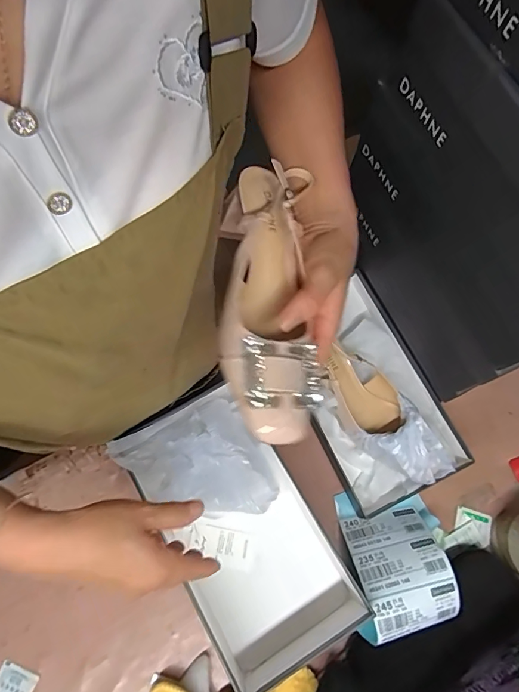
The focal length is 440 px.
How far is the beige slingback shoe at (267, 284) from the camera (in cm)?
34.8
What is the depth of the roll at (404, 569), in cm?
50.9
